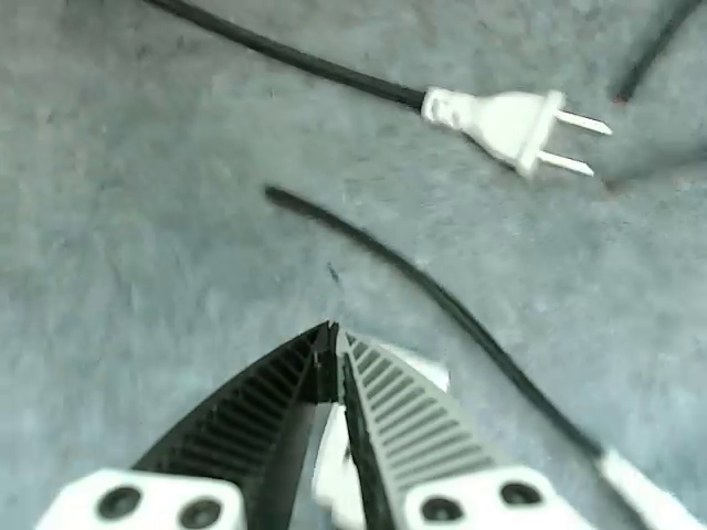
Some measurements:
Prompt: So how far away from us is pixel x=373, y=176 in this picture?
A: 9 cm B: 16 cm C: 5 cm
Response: B

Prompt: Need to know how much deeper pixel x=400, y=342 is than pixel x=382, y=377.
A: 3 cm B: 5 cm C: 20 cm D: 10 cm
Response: B

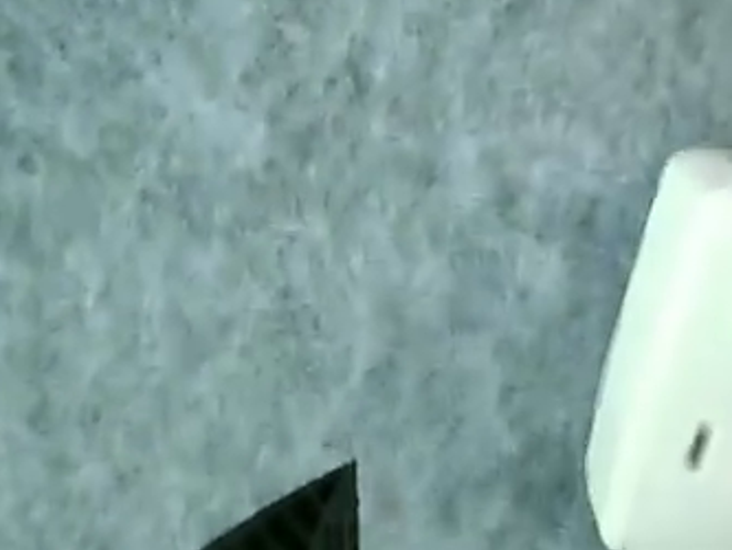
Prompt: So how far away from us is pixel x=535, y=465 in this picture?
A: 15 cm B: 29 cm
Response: A

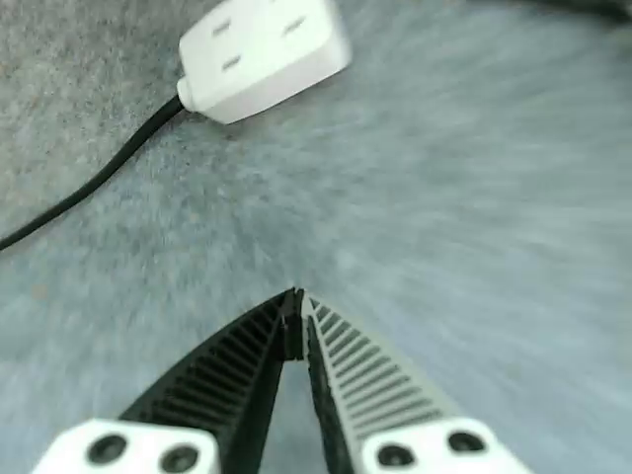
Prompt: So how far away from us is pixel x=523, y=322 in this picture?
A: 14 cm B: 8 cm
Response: A

